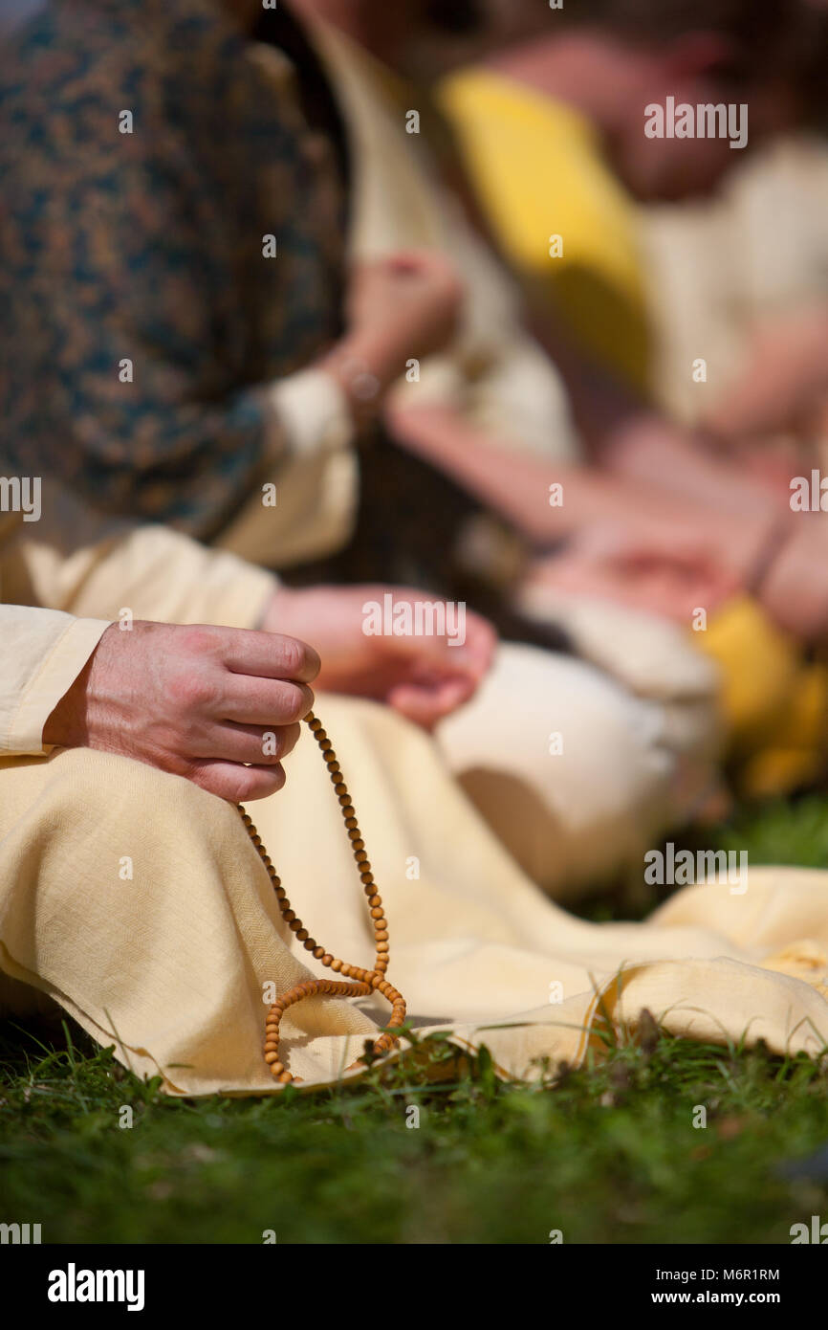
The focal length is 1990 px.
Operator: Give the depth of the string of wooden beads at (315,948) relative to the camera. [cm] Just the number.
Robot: 106.6
